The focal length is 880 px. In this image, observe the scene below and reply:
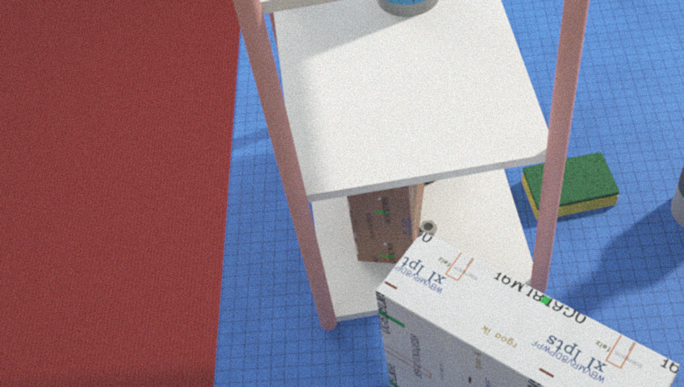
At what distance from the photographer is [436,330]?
591 millimetres

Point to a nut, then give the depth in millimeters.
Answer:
[428, 224], 934 millimeters

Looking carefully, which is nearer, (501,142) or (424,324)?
(424,324)

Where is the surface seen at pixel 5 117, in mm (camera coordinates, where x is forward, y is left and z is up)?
(2343, 896, 203)

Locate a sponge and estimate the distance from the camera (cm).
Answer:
(578, 185), 93.2 cm

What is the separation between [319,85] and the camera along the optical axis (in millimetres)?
794

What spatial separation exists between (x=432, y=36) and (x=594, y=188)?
255 mm

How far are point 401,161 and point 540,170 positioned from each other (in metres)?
0.272

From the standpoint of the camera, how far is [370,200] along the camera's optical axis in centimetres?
82.9

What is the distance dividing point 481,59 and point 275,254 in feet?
1.034

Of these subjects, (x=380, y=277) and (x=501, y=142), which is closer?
(x=501, y=142)

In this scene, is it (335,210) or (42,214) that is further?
(42,214)

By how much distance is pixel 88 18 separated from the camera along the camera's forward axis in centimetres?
254.8

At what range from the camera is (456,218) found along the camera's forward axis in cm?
94.0

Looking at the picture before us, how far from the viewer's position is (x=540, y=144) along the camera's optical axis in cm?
72.6

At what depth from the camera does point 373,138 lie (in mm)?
750

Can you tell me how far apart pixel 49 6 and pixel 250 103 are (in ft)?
5.713

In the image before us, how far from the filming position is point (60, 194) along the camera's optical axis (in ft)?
7.090

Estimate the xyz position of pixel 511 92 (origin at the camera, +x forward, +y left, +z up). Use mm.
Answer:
(764, -147, 88)
